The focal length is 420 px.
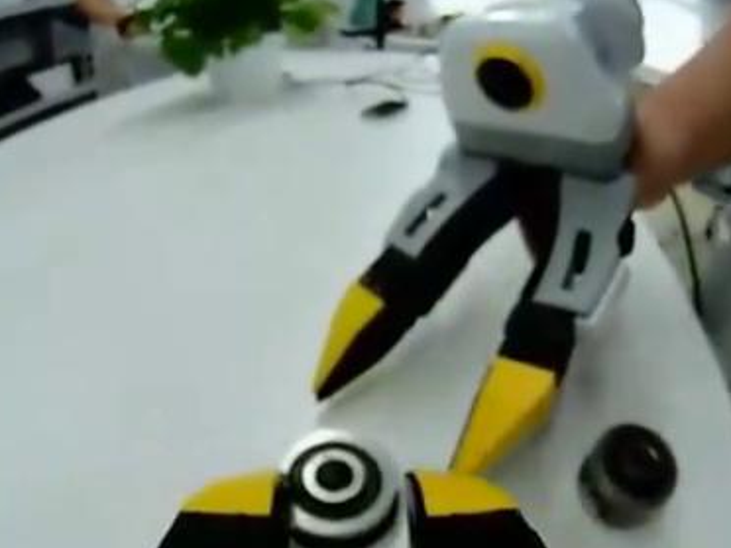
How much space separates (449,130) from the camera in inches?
21.15

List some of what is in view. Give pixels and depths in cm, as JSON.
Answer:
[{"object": "wheel", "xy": [335, 488], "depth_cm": 12.0}]

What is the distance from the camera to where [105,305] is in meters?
0.216

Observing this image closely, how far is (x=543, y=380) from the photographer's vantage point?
0.119m

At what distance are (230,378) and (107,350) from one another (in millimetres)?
74

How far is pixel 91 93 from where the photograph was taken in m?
1.992

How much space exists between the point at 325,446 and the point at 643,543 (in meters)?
0.133

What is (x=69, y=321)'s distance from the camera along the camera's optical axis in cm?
20.2

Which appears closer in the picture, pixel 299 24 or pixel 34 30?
pixel 299 24

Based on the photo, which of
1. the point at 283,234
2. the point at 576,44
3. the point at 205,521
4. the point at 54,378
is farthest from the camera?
the point at 283,234

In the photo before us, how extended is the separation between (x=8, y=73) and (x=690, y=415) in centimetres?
288.5

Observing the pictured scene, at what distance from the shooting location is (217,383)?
0.177 m

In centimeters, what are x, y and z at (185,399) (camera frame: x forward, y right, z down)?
(16.8, -7.9, 5.6)

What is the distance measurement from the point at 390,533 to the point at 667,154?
0.689ft

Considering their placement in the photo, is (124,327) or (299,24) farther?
(299,24)

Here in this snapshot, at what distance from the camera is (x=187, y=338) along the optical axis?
20.0cm

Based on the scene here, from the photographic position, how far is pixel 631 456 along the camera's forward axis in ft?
0.402

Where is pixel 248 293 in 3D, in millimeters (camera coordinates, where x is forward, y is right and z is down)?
(233, -67, 11)
